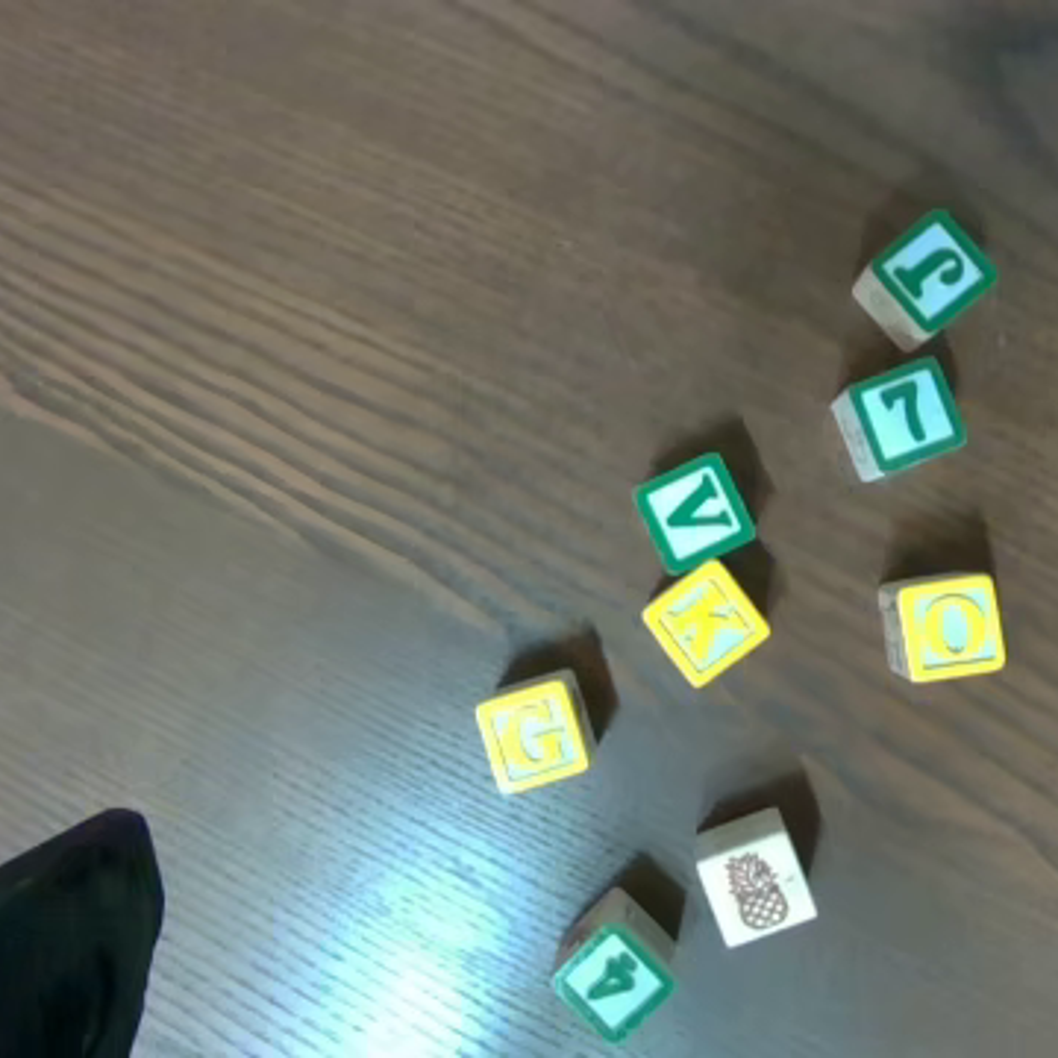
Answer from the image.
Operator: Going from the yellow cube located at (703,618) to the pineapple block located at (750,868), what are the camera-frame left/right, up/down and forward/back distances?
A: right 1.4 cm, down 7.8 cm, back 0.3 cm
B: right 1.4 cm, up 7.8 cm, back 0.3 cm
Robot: A: right 1.4 cm, down 7.8 cm, back 0.3 cm
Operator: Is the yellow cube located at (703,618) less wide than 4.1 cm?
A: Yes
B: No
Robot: A: Yes
